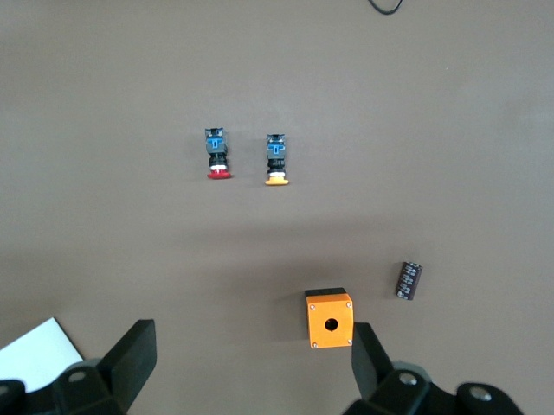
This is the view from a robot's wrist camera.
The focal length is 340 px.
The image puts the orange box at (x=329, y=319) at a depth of 54.8 centimeters.
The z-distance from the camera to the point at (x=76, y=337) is 60.1 centimeters.
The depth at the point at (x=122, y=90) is 55.4 centimeters.
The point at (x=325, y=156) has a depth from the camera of 57.2 centimeters.
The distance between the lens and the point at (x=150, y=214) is 57.8 centimeters.
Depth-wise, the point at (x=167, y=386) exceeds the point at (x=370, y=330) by 47.8 centimeters.
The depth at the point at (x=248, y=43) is 54.9 centimeters.
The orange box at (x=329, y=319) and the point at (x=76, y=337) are 45.5 centimeters apart.
